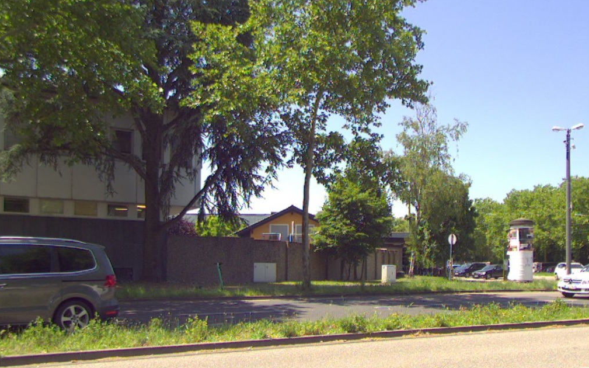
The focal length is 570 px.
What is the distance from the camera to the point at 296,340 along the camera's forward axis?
930 centimetres

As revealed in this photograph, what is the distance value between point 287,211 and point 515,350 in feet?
187

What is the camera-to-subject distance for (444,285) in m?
23.0

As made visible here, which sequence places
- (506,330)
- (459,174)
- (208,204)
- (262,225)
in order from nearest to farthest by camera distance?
(506,330) < (208,204) < (459,174) < (262,225)

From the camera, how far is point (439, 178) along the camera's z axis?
42.2m

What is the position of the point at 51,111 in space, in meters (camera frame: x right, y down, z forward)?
(-7.07, -2.02, 16.78)

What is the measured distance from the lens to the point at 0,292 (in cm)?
937

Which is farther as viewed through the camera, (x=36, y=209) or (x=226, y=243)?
(x=226, y=243)

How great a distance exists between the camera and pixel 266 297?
686 inches

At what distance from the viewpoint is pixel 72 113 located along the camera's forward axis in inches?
646

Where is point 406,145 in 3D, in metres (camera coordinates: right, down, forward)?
(8.75, -2.84, 46.07)

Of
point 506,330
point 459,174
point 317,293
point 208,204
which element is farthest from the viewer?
point 459,174

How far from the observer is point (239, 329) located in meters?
9.40

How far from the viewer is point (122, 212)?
2772cm

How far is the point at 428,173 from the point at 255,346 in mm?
36746

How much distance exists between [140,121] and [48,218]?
6203mm

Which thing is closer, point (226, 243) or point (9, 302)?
point (9, 302)

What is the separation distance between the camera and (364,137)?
21.2 meters

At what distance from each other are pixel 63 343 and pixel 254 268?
25.0 meters

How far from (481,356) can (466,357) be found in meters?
0.21

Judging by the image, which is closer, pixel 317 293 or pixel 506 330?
pixel 506 330

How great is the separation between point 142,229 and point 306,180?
28.7 feet

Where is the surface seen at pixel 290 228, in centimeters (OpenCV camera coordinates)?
(-44, 470, 6326)
